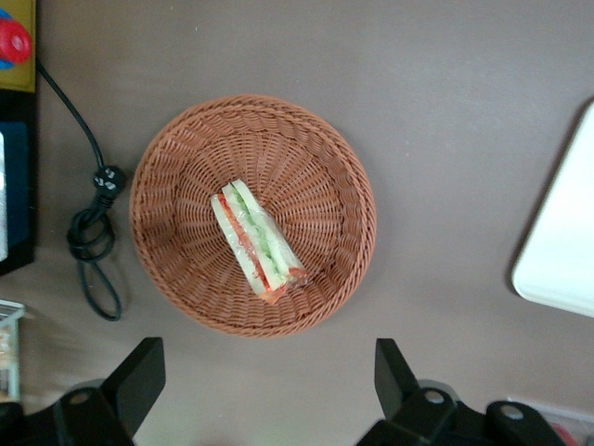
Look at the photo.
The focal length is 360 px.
<question>Which of these two is farther away from the gripper's fingertips: the round reddish-brown wicker basket at x=300, y=167 or the sandwich?</question>
<answer>the round reddish-brown wicker basket</answer>
<question>Answer right or left: which side of the red button is the gripper on in the image?</question>
<answer>right</answer>
<question>Is the gripper's fingertip position short of the red button after moving 0.59 metres forward?</question>
<answer>nope</answer>
<question>In the image, to move the round reddish-brown wicker basket at x=300, y=167 to the red button, is the direction down or up?</question>
<answer>up</answer>
